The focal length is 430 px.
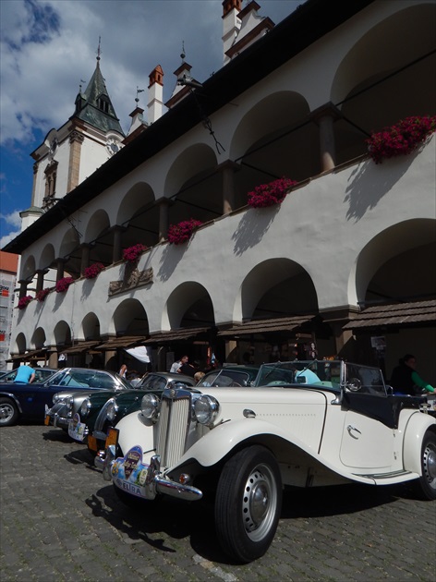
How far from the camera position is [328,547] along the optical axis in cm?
346

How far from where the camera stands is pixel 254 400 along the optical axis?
3.84m

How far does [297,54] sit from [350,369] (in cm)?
979

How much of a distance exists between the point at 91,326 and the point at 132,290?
485 cm

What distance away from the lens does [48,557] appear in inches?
126

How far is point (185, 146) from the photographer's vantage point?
14.9 meters

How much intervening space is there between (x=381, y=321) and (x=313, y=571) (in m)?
5.98

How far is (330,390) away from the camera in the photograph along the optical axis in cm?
434

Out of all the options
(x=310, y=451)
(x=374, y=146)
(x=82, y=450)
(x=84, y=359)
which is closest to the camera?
(x=310, y=451)

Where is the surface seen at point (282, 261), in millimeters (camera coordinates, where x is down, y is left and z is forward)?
(-765, -1689, 11336)

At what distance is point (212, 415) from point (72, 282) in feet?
61.6

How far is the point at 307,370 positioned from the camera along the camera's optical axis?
4.85 m

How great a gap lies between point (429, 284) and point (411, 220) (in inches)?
184

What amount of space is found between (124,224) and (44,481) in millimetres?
14073

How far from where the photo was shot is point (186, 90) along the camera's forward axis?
2203 cm

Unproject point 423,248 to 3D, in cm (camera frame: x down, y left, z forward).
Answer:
(-125, -598, 1253)

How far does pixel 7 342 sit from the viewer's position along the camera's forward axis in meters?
39.0

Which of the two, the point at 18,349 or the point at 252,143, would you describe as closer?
the point at 252,143

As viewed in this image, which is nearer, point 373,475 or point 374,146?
point 373,475

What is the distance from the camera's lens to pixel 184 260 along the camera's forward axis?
14.0 metres

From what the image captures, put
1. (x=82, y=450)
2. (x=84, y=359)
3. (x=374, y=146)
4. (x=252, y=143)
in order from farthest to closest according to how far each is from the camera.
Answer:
1. (x=84, y=359)
2. (x=252, y=143)
3. (x=374, y=146)
4. (x=82, y=450)

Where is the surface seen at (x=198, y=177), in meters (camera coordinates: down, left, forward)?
(-4.82, 0.85, 18.36)

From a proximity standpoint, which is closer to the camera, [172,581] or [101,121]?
[172,581]
